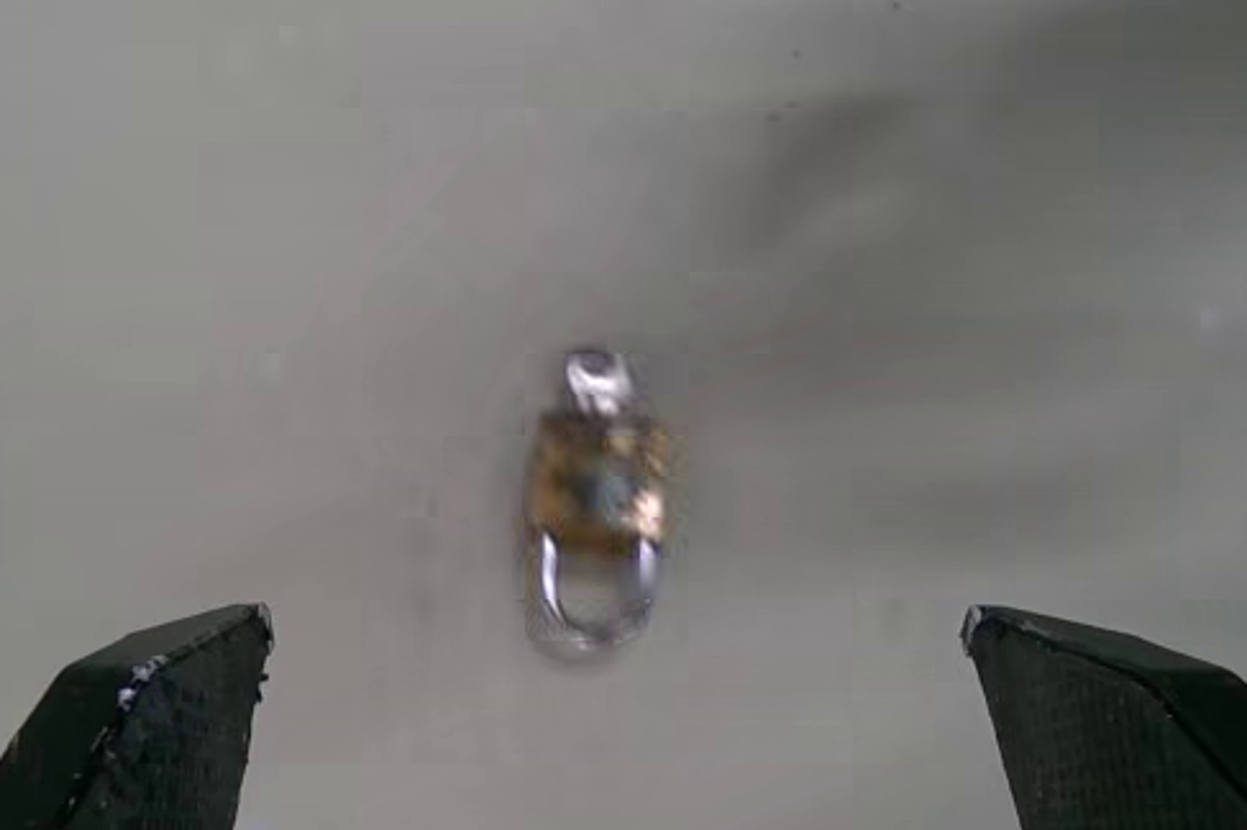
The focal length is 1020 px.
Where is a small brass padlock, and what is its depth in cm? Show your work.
Position in the image: (595, 505)
Edge pixels: (528, 500), (664, 500)
Size in the image = 664 - 528 = 136 px
True size: about 2.3 cm
Depth = focal length * true size / size in the image = 1020 * 2.3 / 136 = 17.2 cm
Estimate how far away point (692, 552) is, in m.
0.17
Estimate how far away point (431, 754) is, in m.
0.15
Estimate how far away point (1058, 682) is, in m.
0.09
